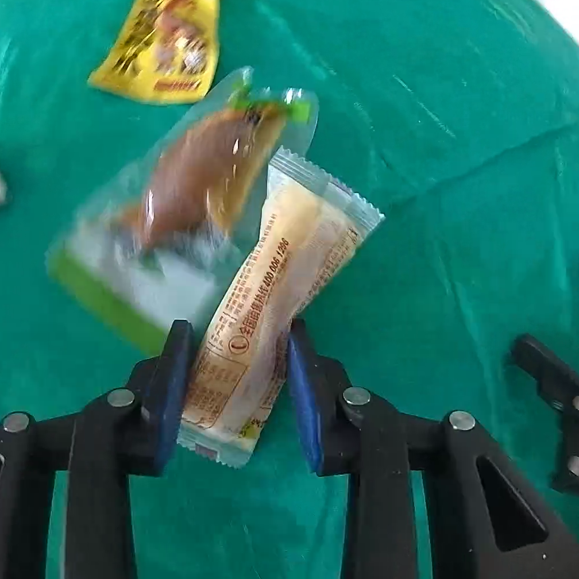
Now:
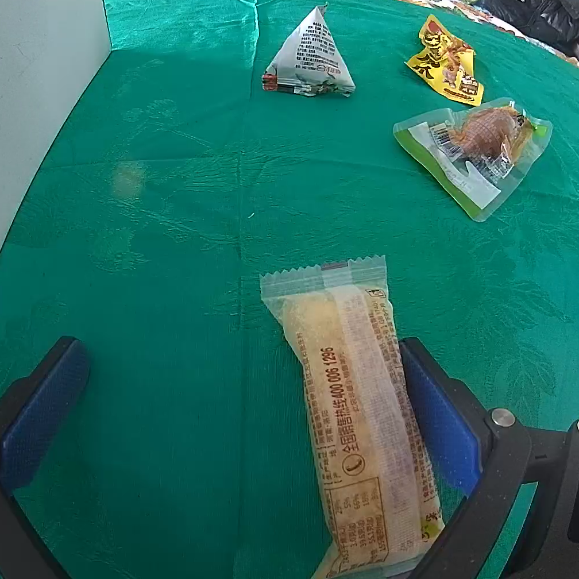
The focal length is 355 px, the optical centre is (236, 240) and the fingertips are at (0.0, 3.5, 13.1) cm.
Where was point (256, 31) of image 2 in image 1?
out of view
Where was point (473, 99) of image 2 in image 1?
[196, 84]
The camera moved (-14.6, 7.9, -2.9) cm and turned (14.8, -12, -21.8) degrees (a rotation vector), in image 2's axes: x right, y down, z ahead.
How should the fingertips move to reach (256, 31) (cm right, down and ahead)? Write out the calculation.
Same point in image 1: out of view, so can't triangulate
Depth ≈ 26.5 cm
Right of the camera ≈ 1.7 cm
Down from the camera ≈ -17.8 cm
Offset = (right, down, depth) - fingertips = (1.7, -17.8, 26.5) - (0.0, 3.5, 13.1) = (1.7, -21.3, 13.4) cm
Between the fingers? no
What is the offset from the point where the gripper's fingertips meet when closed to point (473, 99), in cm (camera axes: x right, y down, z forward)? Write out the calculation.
Same point in image 1: (196, 84)
Lens distortion: too large to triangulate
Depth ≈ 21.1 cm
Right of the camera ≈ 18.1 cm
Down from the camera ≈ -10.8 cm
Offset = (right, down, depth) - fingertips = (18.1, -10.8, 21.1) - (0.0, 3.5, 13.1) = (18.1, -14.3, 8.0) cm
Between the fingers? no
